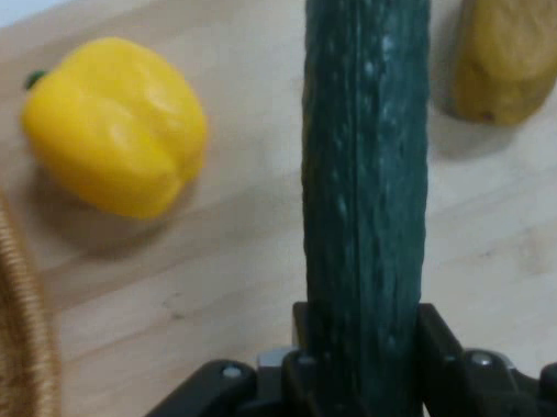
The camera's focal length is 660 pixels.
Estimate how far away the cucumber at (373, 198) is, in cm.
15.7
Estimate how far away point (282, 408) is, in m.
0.133
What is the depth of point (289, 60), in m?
0.348
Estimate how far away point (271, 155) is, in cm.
34.2
